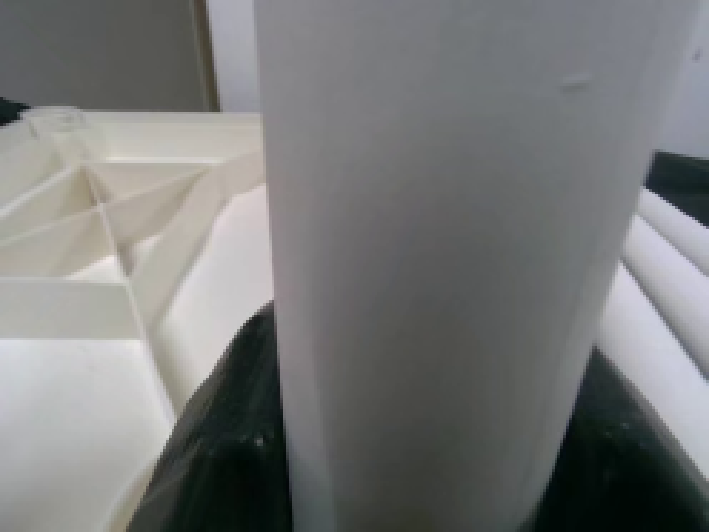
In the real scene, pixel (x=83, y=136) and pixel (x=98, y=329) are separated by 0.31 meters, point to point.
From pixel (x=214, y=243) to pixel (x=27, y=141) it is 0.26 meters.
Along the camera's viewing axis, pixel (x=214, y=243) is 0.30 meters out.
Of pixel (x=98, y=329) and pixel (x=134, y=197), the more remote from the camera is pixel (x=134, y=197).
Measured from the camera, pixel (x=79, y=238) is 0.28 meters away.
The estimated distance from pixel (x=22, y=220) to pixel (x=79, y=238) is 0.07 meters.
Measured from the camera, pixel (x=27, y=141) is 0.42 meters away.
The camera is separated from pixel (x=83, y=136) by 0.44 meters.
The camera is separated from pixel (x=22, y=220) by 0.31 meters.
